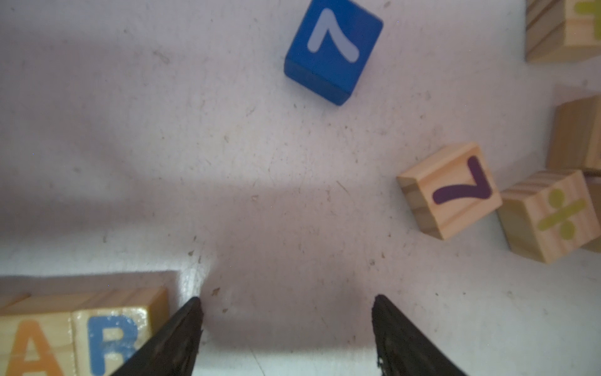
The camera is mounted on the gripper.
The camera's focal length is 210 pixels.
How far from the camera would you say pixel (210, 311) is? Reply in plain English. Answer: About 10.0 cm from the camera.
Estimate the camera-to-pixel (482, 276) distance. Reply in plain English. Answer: Its depth is about 10.7 cm.
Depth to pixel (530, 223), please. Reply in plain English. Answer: Looks like 9.3 cm.
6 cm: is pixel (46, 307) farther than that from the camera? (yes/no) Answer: yes
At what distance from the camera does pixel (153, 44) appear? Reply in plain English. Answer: It's 9.1 cm away.
